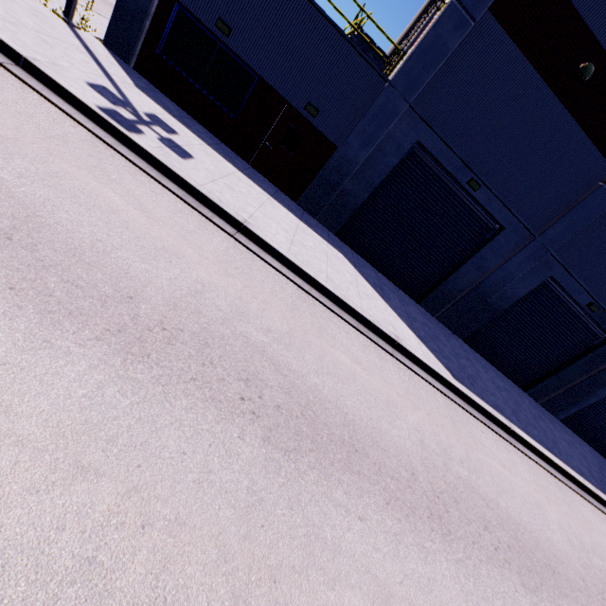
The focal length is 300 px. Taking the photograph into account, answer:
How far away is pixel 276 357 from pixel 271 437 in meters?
1.37

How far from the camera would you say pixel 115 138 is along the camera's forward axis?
6.25 meters

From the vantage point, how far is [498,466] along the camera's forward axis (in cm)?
743

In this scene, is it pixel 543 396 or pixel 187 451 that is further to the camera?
pixel 543 396

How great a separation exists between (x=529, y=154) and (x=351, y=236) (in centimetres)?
669

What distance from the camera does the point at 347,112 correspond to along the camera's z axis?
34.1 ft

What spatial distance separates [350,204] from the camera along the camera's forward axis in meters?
11.8

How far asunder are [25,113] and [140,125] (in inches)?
97.9

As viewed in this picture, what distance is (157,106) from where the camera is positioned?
899 centimetres

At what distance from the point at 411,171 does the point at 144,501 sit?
12352mm

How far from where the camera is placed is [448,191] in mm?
11664

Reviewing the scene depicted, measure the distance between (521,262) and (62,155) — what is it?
14.6 m

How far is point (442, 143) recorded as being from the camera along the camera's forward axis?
10.6 meters

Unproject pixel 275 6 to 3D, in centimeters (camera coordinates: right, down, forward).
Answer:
(-85, -904, 923)

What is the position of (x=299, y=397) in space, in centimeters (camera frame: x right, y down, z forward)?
(-5, 139, 447)

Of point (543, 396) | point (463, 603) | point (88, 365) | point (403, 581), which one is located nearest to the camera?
point (88, 365)

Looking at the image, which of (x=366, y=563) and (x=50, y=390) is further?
(x=366, y=563)

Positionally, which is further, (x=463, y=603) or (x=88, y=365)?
(x=463, y=603)

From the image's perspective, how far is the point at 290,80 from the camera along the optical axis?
10086 mm

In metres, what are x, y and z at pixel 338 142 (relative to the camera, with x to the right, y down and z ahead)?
(1.27, -5.75, 10.85)

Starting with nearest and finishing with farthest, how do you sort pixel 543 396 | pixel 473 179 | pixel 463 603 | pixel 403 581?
1. pixel 403 581
2. pixel 463 603
3. pixel 473 179
4. pixel 543 396

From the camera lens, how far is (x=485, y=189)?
11.2 m

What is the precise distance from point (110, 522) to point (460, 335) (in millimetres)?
15010
